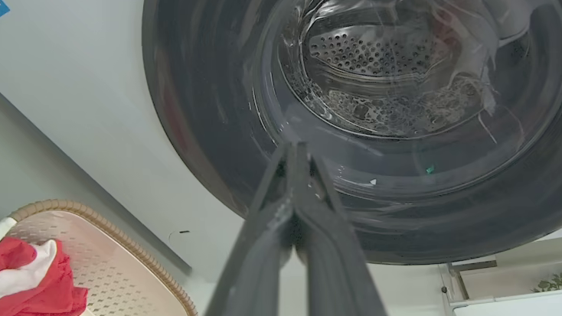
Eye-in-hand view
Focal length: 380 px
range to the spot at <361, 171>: 49 centimeters
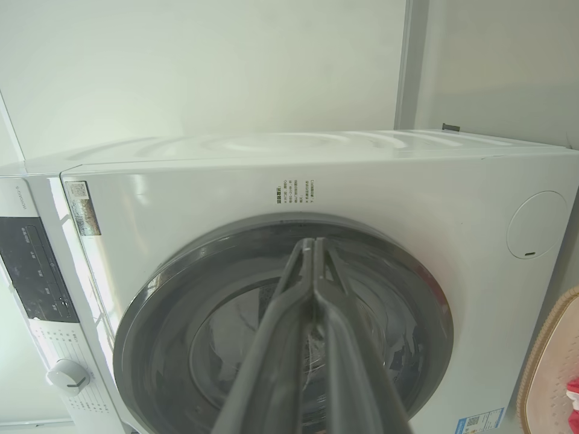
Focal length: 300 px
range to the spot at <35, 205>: 40 centimeters
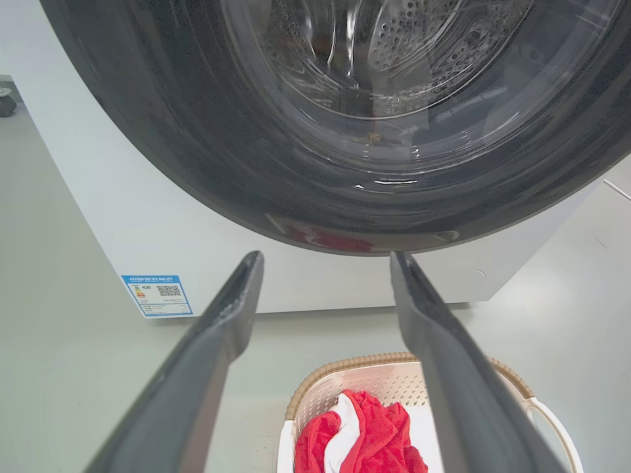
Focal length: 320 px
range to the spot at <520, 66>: 30 centimeters
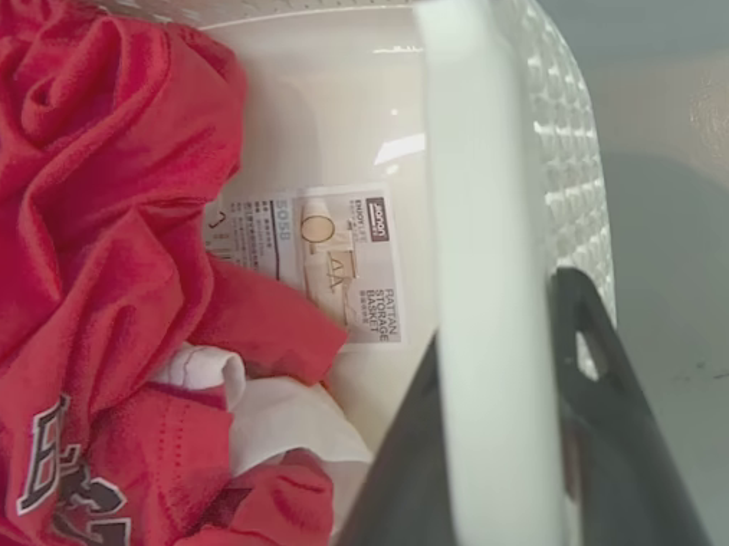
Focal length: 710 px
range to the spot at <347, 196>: 21 centimeters
